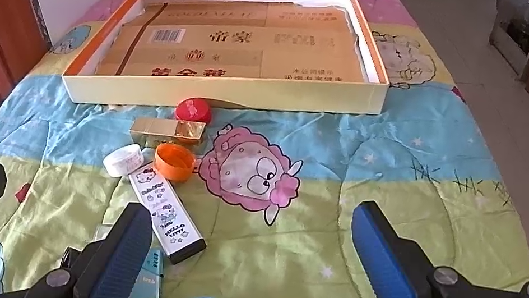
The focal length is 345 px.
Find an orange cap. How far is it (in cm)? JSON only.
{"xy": [174, 161], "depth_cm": 23.5}
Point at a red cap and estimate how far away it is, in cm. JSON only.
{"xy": [192, 111], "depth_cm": 28.2}
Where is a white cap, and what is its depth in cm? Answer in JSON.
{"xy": [124, 159], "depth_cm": 23.8}
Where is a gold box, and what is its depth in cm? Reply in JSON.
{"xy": [168, 130], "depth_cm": 26.1}
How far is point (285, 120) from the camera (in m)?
0.29
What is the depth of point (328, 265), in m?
0.19
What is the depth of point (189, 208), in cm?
22.7
